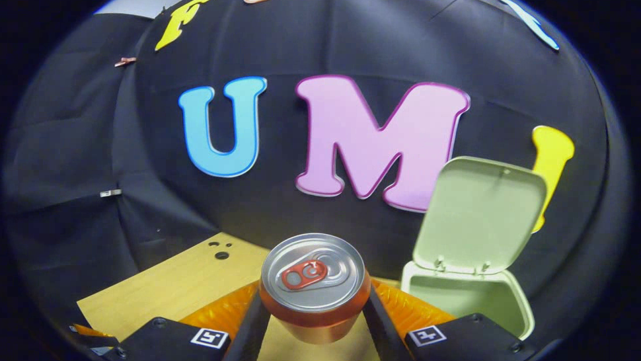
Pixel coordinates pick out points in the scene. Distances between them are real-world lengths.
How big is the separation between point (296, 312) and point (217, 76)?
60.4 centimetres

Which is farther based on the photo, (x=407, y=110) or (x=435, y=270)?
(x=407, y=110)

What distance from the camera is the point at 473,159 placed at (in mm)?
209

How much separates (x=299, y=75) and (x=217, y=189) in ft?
1.488

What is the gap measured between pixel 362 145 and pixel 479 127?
0.247 m

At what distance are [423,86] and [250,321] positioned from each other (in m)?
0.439

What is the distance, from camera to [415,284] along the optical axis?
28.6cm

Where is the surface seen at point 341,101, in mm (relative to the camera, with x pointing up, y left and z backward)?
(179, -43, -395)

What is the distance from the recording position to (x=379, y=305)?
3.65 inches

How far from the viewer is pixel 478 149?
0.324 m

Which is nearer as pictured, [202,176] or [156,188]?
[202,176]

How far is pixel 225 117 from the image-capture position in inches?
19.44

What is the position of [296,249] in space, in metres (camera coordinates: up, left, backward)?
(-0.041, 0.013, -0.105)

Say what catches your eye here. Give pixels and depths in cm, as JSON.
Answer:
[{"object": "red pop can", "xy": [314, 287], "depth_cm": 8.7}]

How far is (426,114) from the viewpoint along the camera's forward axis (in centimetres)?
34.5

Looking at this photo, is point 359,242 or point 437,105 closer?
point 437,105

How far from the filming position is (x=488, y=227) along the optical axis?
0.723ft

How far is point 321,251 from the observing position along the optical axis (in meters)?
0.104
